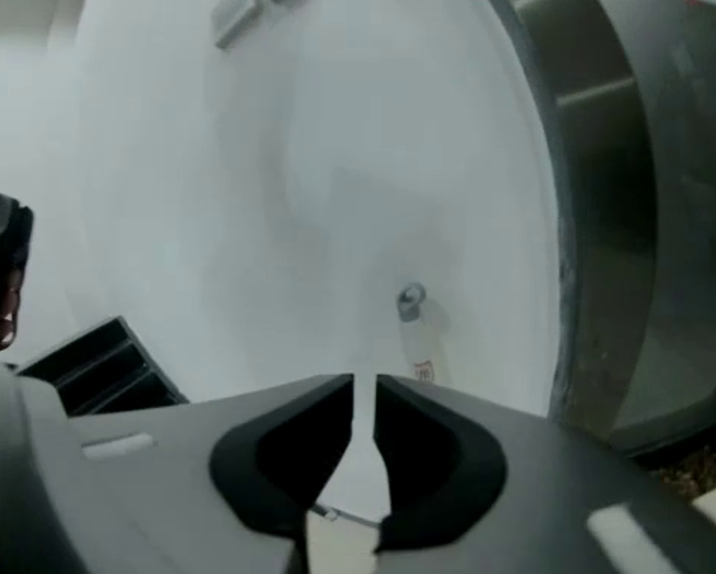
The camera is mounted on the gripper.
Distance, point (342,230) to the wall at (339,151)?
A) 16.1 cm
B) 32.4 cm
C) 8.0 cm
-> C
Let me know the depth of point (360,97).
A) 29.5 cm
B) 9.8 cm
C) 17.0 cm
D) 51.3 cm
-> C
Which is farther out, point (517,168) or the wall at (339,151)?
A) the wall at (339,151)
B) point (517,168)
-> A
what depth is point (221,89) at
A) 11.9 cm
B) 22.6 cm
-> B
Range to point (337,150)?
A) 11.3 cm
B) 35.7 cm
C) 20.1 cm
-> C
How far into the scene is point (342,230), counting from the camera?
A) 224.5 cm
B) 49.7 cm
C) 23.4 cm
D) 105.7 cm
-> C
